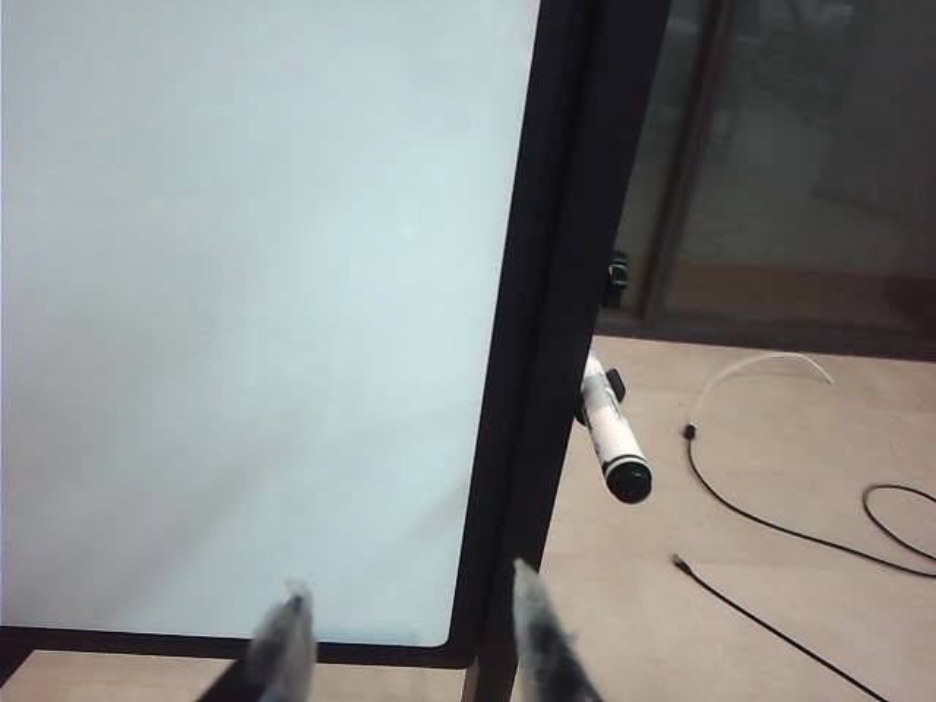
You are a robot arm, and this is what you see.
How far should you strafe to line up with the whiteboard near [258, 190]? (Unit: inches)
Estimate: 2.7 inches to the left.
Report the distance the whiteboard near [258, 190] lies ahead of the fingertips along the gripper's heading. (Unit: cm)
Around 15.8 centimeters forward.
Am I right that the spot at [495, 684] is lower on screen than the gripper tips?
Yes.
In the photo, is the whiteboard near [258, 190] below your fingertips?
No.
